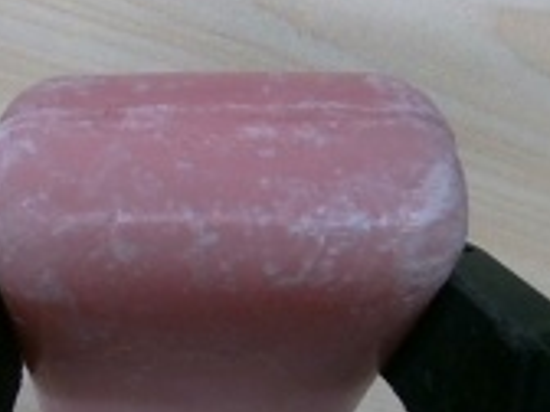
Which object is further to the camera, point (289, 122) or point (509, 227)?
point (509, 227)

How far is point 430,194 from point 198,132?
25 mm

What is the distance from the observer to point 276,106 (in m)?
0.080

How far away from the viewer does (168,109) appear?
77mm

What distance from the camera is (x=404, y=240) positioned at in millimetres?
78

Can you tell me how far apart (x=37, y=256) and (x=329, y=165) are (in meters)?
0.032

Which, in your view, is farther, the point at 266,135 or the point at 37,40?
the point at 37,40

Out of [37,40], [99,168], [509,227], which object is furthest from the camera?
[509,227]

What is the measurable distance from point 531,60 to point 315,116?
12.0 cm

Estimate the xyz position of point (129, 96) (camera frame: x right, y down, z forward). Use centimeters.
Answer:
(-1.6, -1.2, 7.8)

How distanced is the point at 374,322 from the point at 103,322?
0.102ft

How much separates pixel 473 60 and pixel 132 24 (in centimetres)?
8.1

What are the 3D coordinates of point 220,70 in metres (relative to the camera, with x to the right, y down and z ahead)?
(-0.013, -0.032, 0.171)

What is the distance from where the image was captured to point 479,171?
0.599ft

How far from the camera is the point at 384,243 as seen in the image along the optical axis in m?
0.077

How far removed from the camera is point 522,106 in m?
0.183

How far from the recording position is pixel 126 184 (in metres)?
0.072

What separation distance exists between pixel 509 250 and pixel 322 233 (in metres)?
0.121

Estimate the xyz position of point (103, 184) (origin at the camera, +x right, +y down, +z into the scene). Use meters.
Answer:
(-0.018, -0.002, 0.071)

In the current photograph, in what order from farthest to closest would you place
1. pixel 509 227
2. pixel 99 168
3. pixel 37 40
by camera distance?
1. pixel 509 227
2. pixel 37 40
3. pixel 99 168

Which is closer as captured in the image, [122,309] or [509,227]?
[122,309]

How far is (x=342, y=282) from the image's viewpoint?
78 millimetres

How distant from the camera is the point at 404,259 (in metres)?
0.079
